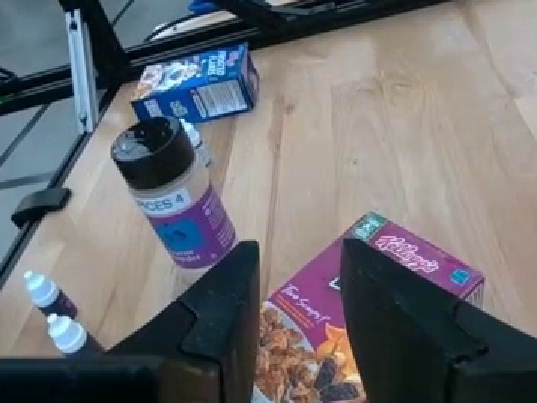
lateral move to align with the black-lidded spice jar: left: 5.3 centimetres
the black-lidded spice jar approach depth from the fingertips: 16.0 centimetres
